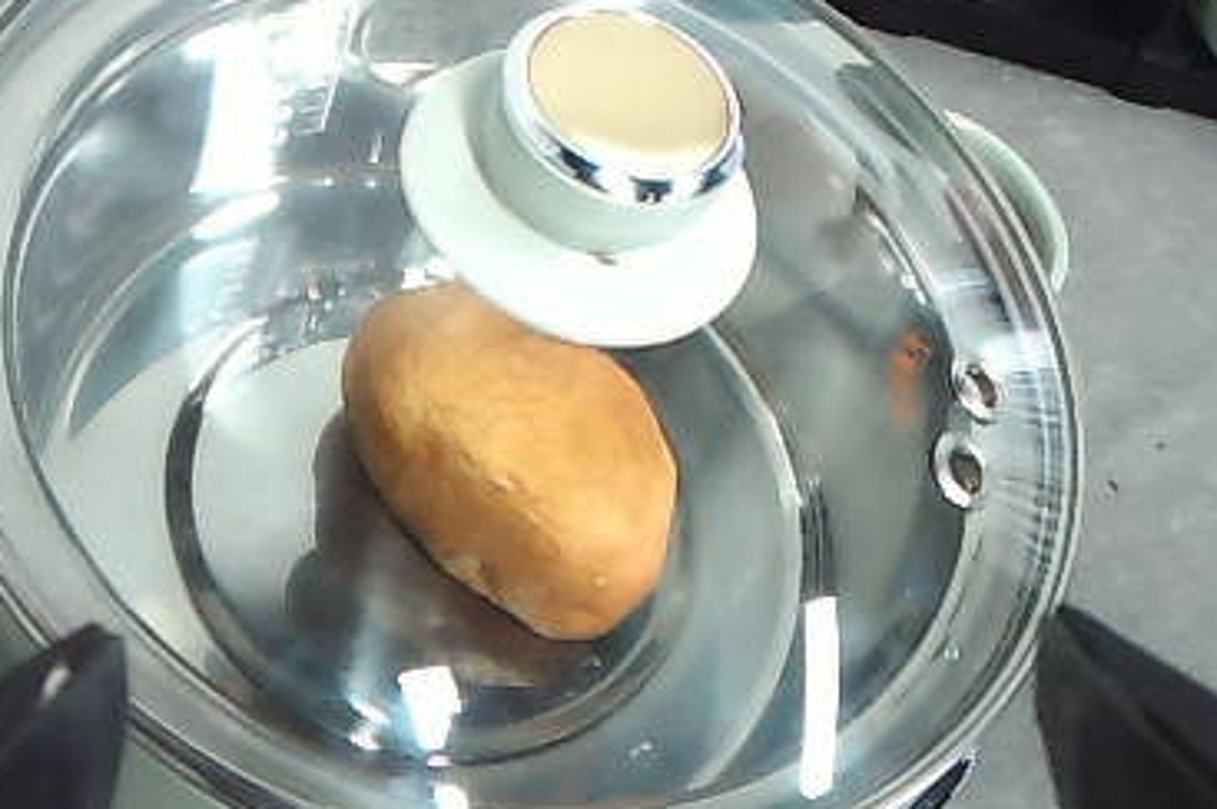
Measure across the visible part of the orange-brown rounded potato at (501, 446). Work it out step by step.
Actual span ≈ 9.0 cm
Endpoints: (348, 345), (665, 556)
Span in pixels = √((665 − 348)² + (556 − 345)²) = 381 px
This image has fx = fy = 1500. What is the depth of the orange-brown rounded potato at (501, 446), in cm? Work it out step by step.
Depth = focal length × actual span / span in pixels = 1500 × 9.0 / 381 = 35.4 cm
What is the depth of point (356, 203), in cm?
40.5
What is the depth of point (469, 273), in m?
0.270
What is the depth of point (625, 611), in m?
0.355
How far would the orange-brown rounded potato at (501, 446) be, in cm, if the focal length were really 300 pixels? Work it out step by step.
Depth = focal length × actual span / span in pixels = 300 × 9.0 / 381 = 7.1 cm
